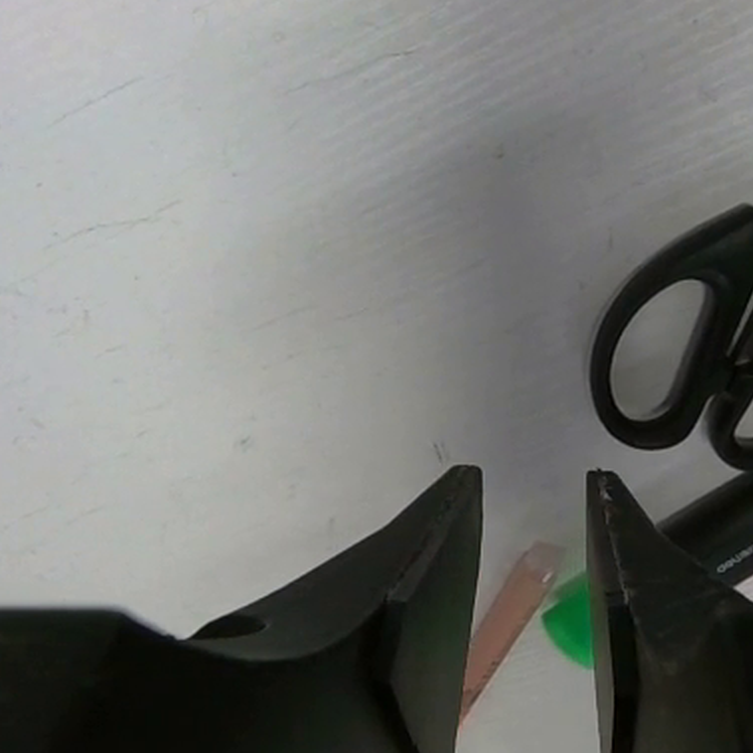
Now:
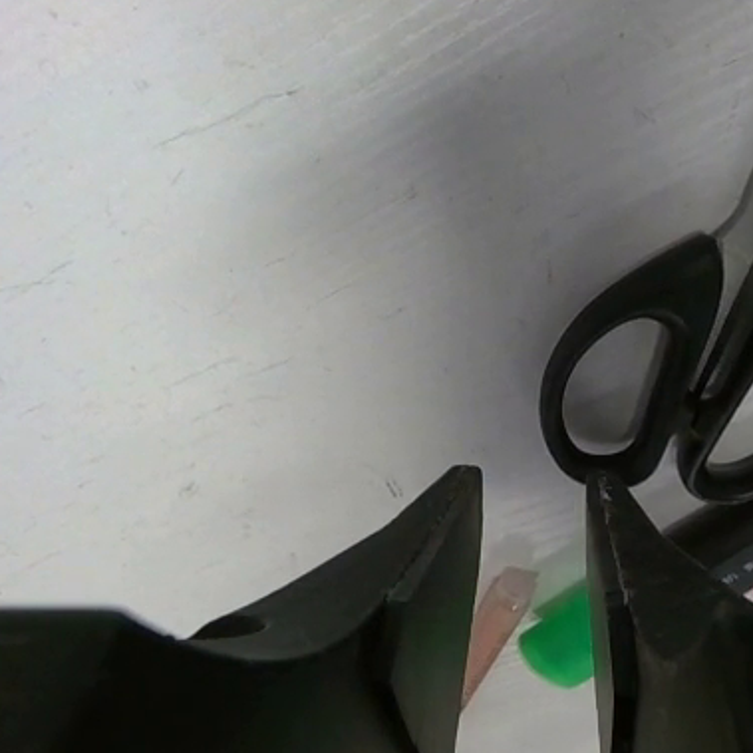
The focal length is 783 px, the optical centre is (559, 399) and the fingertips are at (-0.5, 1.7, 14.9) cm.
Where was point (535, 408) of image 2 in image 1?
[586, 369]
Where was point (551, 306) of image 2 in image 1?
[608, 270]
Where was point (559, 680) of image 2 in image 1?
[582, 660]
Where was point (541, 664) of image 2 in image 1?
[566, 642]
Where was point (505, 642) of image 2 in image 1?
[530, 618]
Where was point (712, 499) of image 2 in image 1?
[739, 468]
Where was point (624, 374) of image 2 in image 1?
[669, 338]
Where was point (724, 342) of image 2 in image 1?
out of view
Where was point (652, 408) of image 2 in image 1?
[692, 373]
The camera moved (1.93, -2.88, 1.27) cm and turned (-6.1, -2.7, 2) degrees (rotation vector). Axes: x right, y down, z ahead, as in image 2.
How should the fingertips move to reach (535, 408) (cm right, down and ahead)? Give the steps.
Match in image 1: (586, 369)
Lens distortion: small
With the camera's turn undone = (586, 369) rotated by (6.1, 2.7, -2) degrees = (621, 283)
Parallax in y = 283 - 408 = -125 px
Pixels from centre = 283 - 399 = -116 px
Depth = (focal length * move down - pixels from centre * move ahead) / parallax = (783 * (-2.88) - (-116) * 1.27) / (-125) = (-2255.04 - (-147.32)) / (-125) = -2107.72 / (-125) = 16.9 cm
Right of the camera = (x - centre x) * depth / focal length = (535 - 559) * 16.9 / 783 = -0.5 cm
Down from the camera = (y - centre y) * depth / focal length = (408 - 399) * 16.9 / 783 = 0.2 cm
From the fingertips = (right, down, depth) - fingertips = (-0.5, 0.2, 16.9) - (-0.5, 1.7, 14.9) = (0.0, -1.5, 2.0) cm
Between the fingers? no
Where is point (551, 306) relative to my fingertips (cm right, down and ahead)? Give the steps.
Match in image 1: (608, 270)
Lens distortion: small
With the camera's turn undone = (608, 270) rotated by (6.1, 2.7, -2) degrees = (641, 179)
Parallax in y = 179 - 306 = -127 px
Pixels from centre = 179 - 399 = -220 px
Depth = (focal length * move down - pixels from centre * move ahead) / parallax = (783 * (-2.88) - (-220) * 1.27) / (-127) = (-2255.04 - (-279.4)) / (-127) = -1975.64 / (-127) = 15.6 cm
Right of the camera = (x - centre x) * depth / focal length = (551 - 559) * 15.6 / 783 = -0.2 cm
Down from the camera = (y - centre y) * depth / focal length = (306 - 399) * 15.6 / 783 = -1.9 cm
From the fingertips = (right, down, depth) - fingertips = (-0.2, -1.9, 15.6) - (-0.5, 1.7, 14.9) = (0.3, -3.6, 0.7) cm
Between the fingers? no
